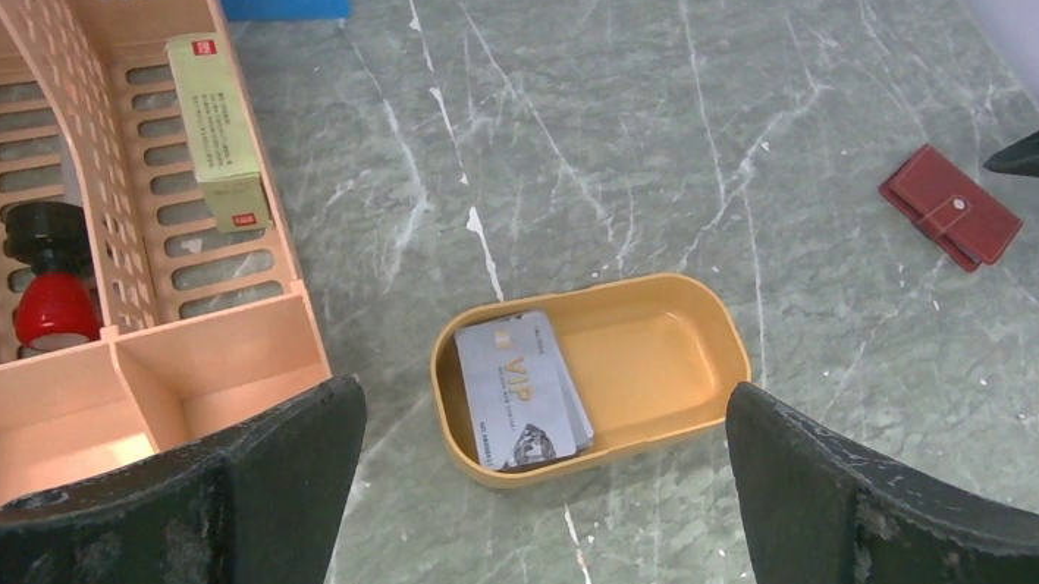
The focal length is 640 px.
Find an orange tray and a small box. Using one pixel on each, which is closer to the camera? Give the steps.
Orange tray: pixel (655, 352), depth ≈ 42.6 cm
Small box: pixel (210, 96), depth ≈ 37.3 cm
Comparison: 37.3 < 42.6
Closer to the camera: small box
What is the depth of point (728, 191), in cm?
50.8
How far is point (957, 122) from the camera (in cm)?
61.0
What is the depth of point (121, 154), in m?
0.394
